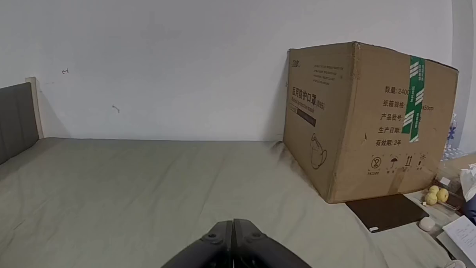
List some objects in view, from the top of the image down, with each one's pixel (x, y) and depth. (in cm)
1. large cardboard box: [362, 121], 58.5 cm
2. dark brown flat board: [377, 214], 57.8 cm

